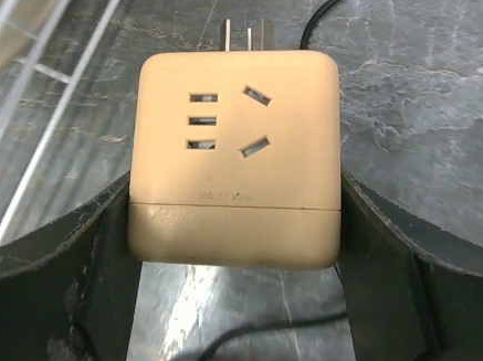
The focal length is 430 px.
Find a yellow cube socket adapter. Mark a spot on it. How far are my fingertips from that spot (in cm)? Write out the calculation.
Where the fingertips would meet: pixel (241, 178), depth ≈ 14.9 cm
Yellow cube socket adapter: pixel (234, 166), depth ≈ 11.6 cm
Forward = object depth − fingertip depth = 11.6 − 14.9 = -3.3 cm
Right of the fingertips ≈ -0.1 cm
Down from the fingertips ≈ -0.8 cm
Distance = √(forward² + right² + down²) = √((-3.3)² + (-0.1)² + (-0.8)²) = 3.4 cm
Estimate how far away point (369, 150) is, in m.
0.19
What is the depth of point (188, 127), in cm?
12.0
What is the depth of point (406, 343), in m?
0.08
